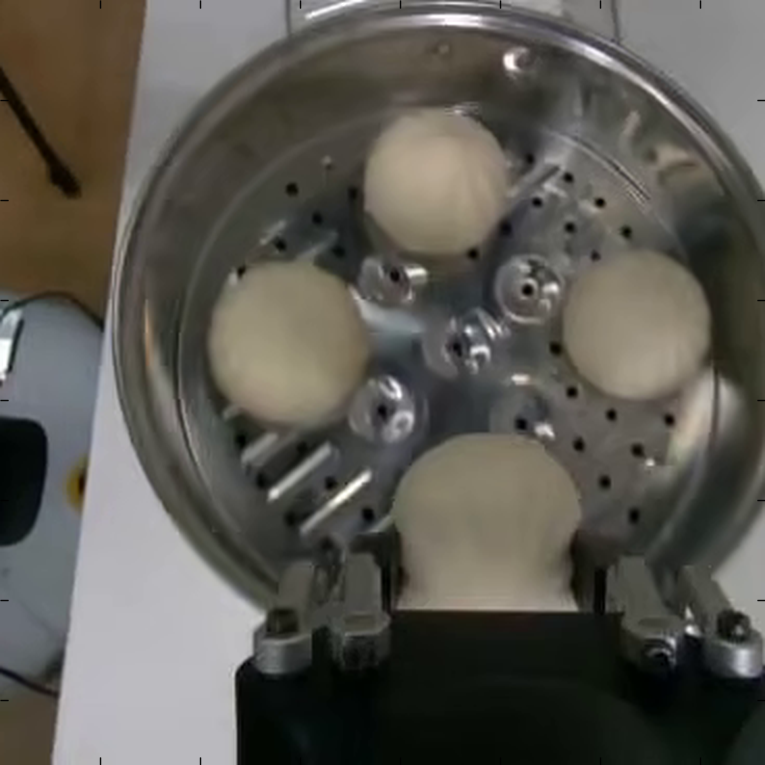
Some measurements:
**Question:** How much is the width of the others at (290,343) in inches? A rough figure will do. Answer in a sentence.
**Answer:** My estimate is 3 in.

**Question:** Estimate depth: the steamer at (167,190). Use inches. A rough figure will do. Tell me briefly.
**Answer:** 12 in.

